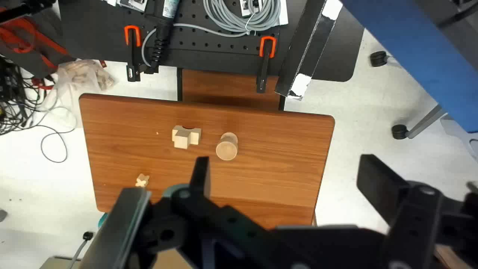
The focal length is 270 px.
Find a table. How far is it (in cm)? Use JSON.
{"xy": [268, 149], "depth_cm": 64.5}
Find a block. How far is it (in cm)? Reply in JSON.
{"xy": [195, 135], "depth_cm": 61.0}
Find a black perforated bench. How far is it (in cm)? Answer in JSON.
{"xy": [213, 46], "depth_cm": 54.1}
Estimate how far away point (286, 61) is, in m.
0.543
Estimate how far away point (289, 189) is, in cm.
68.4
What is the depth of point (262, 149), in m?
0.647
